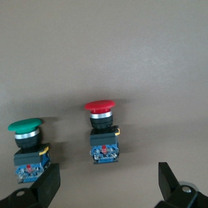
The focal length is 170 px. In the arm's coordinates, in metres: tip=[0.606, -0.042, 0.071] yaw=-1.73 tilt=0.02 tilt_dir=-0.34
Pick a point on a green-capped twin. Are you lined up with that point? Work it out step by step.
Green-capped twin: at (28, 147)
Where the gripper would land: (111, 147)
Gap right in the image ~ -0.108 m
Gap up in the image ~ 0.000 m
Image right, in the arm's axes = (cos(yaw), sin(yaw)) = (cos(-1.73), sin(-1.73)) = (-0.159, -0.987)
Image up, in the arm's axes = (-sin(yaw), cos(yaw)) = (0.987, -0.159)
Move = gap right * image right + gap up * image up = -0.108 * (-0.159, -0.987) + 0.000 * (0.987, -0.159) = (0.017, 0.107) m
New position = tip + move = (0.606, -0.042) + (0.017, 0.107) = (0.623, 0.065) m
Distance to move = sqrt(0.017**2 + 0.107**2) = 0.108 m
Lined up (within 0.02 m)? 0.108 >= 0.02, so no
